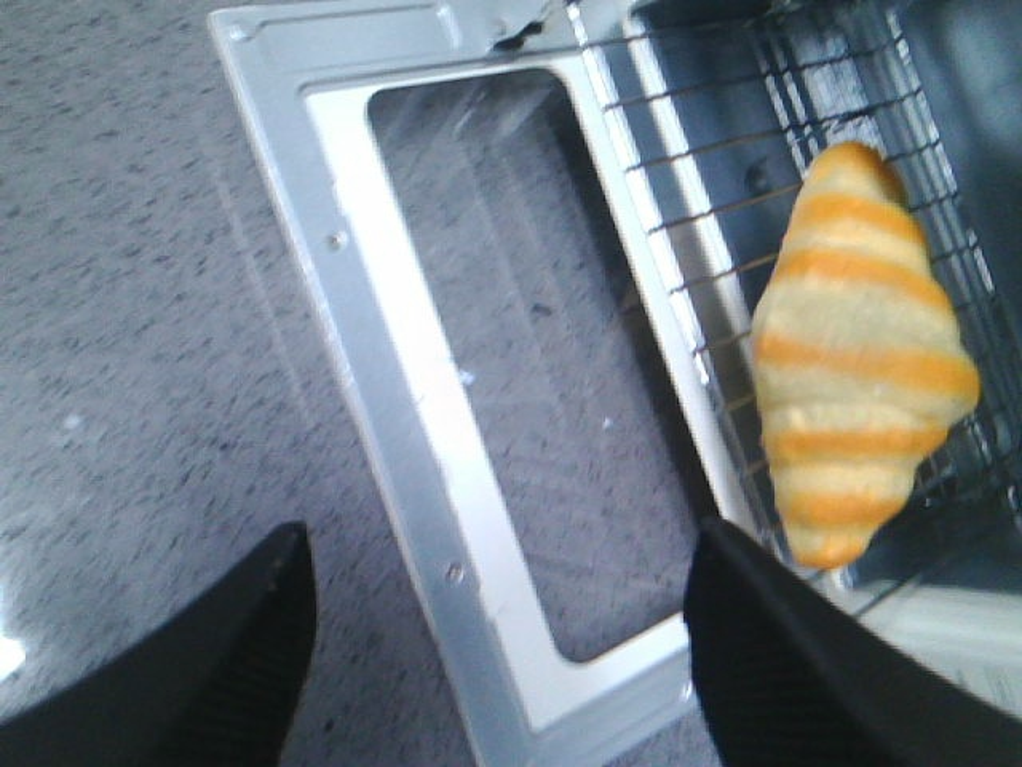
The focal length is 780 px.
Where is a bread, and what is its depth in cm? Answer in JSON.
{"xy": [864, 374], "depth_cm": 26.3}
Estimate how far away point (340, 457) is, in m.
0.285
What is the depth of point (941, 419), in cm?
25.7
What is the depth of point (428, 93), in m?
0.305
